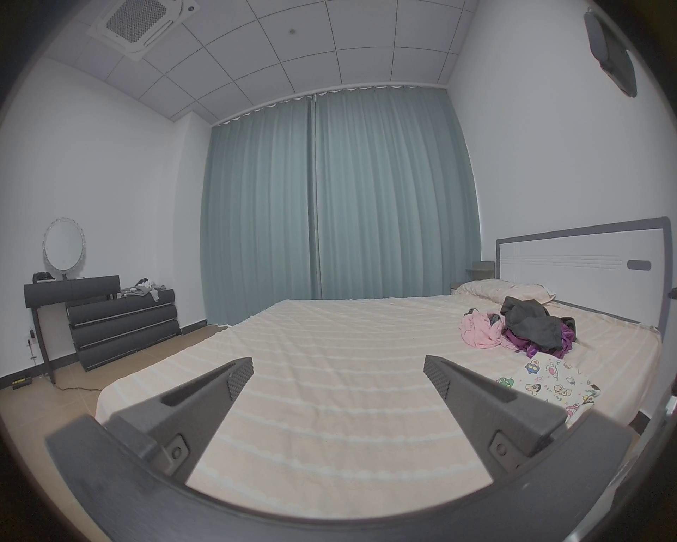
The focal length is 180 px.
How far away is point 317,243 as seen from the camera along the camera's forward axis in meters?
1.79

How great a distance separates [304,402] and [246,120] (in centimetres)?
301.4

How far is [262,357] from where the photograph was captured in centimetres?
58.3

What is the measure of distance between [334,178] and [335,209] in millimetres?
341

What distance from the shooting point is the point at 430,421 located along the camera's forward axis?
0.900 ft

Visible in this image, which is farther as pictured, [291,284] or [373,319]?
[291,284]

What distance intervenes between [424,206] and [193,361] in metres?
2.01

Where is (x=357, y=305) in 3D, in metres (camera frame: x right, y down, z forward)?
(0.142, 0.242, 1.299)

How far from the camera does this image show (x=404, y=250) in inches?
66.18

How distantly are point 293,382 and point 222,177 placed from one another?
97.59 inches

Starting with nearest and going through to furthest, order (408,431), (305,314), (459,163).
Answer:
(408,431), (305,314), (459,163)

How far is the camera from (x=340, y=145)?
5.672ft

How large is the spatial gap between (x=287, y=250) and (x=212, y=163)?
1.71 meters

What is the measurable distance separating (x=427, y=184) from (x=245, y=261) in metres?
2.08

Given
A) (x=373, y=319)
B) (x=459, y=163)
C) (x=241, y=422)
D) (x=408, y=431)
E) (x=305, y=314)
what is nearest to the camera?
(x=408, y=431)

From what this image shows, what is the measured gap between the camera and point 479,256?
5.390 ft

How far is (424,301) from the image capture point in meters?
1.25

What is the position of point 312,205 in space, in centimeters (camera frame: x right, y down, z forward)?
(-25.8, -66.8, 179.7)

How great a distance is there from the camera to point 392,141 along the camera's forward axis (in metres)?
1.65

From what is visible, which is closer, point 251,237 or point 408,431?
point 408,431

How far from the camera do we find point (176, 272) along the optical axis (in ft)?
5.41

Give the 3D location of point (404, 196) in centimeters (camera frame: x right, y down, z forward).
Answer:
(65.4, -73.0, 165.4)
